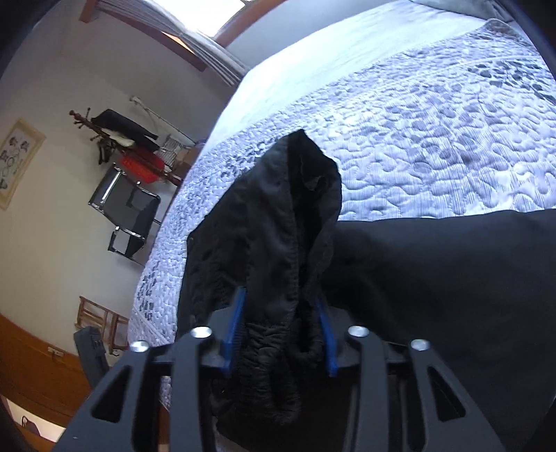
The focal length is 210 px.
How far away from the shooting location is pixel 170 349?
6.8cm

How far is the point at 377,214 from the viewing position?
196 millimetres

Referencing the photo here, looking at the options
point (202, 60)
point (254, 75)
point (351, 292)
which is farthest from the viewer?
point (202, 60)

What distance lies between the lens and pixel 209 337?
72 mm

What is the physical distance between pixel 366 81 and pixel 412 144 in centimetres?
25.9

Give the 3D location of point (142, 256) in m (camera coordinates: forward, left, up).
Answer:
(1.861, 1.375, -0.195)

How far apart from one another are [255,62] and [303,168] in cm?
207.4

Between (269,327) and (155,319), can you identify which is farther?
(155,319)

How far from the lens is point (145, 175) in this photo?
1845mm

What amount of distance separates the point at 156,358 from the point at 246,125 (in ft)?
2.42

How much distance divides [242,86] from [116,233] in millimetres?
1398

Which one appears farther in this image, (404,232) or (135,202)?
(135,202)

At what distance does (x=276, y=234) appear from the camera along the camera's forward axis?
0.11 meters

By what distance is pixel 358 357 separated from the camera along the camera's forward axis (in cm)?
6.3

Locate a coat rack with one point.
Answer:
(84,121)

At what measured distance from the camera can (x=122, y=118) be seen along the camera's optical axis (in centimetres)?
135.5

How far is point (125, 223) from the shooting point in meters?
1.46

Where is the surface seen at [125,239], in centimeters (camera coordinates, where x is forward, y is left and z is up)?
(171.7, 150.5, -2.8)

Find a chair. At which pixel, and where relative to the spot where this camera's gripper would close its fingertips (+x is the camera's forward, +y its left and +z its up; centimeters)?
[128, 216], offset (151.3, 140.4, 23.2)
